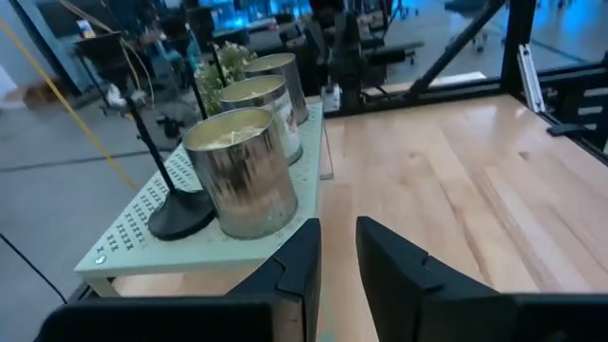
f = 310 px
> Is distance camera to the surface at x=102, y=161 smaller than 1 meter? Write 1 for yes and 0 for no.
0
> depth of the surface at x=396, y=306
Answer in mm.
70 millimeters.
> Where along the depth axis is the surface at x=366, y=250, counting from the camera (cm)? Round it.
9 centimeters.
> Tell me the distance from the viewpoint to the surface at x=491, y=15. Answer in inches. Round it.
25 inches.
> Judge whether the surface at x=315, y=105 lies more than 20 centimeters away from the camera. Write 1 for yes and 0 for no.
1
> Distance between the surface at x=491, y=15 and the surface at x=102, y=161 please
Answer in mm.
3373 millimeters.
